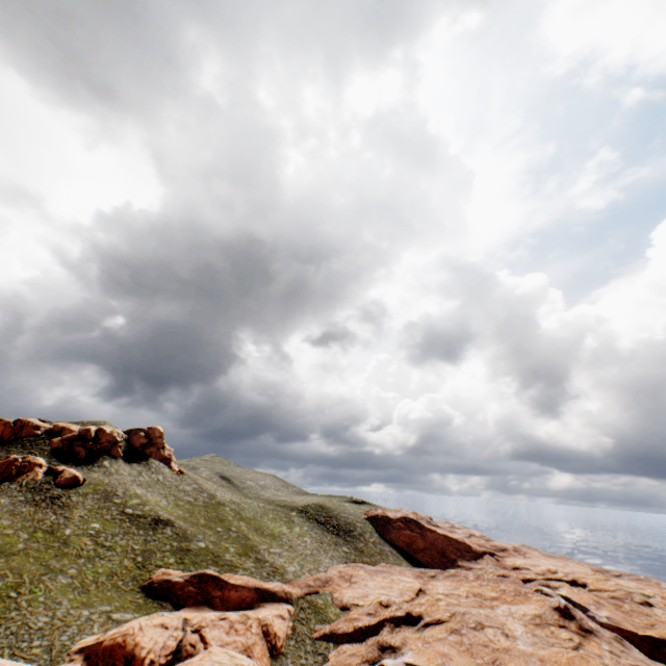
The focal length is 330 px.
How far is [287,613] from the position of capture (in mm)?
39844

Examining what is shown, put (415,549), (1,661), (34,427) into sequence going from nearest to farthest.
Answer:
(1,661) < (34,427) < (415,549)

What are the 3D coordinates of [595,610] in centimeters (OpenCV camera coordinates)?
(3834, 4047, 4859)

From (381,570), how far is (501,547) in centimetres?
3874

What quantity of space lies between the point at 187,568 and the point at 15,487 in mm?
28724

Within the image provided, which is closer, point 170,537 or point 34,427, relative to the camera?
point 170,537

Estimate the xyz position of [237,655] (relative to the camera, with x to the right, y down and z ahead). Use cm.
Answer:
(-783, 2649, 2739)

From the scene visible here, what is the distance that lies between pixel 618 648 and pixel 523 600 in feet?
38.1

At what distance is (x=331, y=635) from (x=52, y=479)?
46995 millimetres

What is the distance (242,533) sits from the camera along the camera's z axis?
57125 millimetres

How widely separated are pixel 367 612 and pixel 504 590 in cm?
2567

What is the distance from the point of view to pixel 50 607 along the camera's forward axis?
31.2 meters

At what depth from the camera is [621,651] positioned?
3928 cm

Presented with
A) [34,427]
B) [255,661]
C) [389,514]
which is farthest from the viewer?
[389,514]

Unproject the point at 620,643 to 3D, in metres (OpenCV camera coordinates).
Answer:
(35.35, 38.16, 40.91)

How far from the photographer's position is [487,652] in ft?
113

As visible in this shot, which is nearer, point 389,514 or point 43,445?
point 43,445

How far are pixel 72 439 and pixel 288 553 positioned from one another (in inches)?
1733

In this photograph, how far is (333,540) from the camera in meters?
64.2

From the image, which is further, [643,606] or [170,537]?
[643,606]

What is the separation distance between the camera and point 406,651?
31578mm

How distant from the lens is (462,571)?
58.0 meters

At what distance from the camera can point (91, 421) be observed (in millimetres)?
68625
